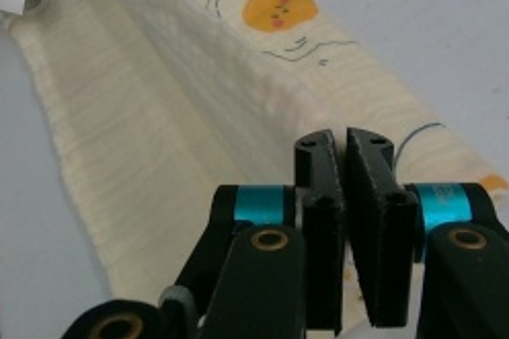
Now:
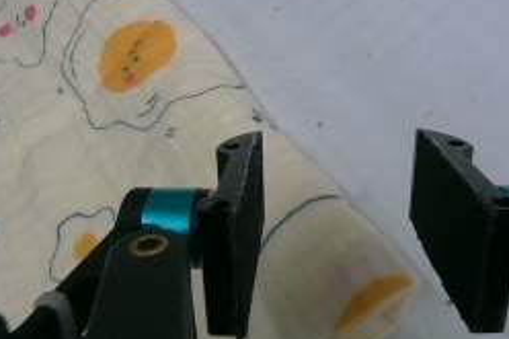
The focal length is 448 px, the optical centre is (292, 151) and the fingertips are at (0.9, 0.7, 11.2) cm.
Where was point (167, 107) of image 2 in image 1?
[317, 47]
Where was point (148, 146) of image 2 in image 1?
[298, 71]
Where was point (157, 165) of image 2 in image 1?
[308, 84]
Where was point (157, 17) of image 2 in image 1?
out of view
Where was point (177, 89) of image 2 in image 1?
[327, 36]
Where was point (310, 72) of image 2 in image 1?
[405, 51]
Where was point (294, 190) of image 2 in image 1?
[414, 117]
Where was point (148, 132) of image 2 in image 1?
[297, 62]
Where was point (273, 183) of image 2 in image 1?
[399, 114]
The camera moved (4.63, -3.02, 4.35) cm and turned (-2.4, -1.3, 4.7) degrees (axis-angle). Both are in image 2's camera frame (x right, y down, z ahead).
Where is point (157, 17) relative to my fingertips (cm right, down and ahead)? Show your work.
In image 1: out of view, so can't triangulate
Depth ≈ 18.7 cm
Right of the camera = (x - centre x) · depth / focal length = (157 - 292) · 18.7 / 448 = -5.6 cm
Down from the camera = (y - centre y) · depth / focal length = (17 - 151) · 18.7 / 448 = -5.6 cm
From the fingertips = (right, down, depth) - fingertips = (-5.6, -5.6, 18.7) - (0.9, 0.7, 11.2) = (-6.5, -6.3, 7.5) cm
If I closed now, would that point be between the fingertips? no
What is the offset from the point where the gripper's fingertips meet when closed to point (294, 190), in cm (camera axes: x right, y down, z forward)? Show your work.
In image 1: (414, 117)
Lens distortion: small
Without the rotation = (414, 117) rotated by (2.4, 1.3, -4.7) degrees = (422, 87)
Parallax in x = 422 - 294 = 128 px
Pixels from centre = 422 - 292 = 130 px
Depth = (focal length · move right - pixels from centre · move ahead) / parallax = (448 · 4.63 - 130 · 4.35) / 128 = (2074.24 - 565.5) / 128 = 1508.74 / 128 = 11.8 cm
Right of the camera = (x - centre x) · depth / focal length = (294 - 292) · 11.8 / 448 = 0.1 cm
Down from the camera = (y - centre y) · depth / focal length = (190 - 151) · 11.8 / 448 = 1.0 cm
From the fingertips = (right, down, depth) - fingertips = (0.1, 1.0, 11.8) - (0.9, 0.7, 11.2) = (-0.8, 0.3, 0.6) cm
If I closed now, would that point be between the fingertips? yes
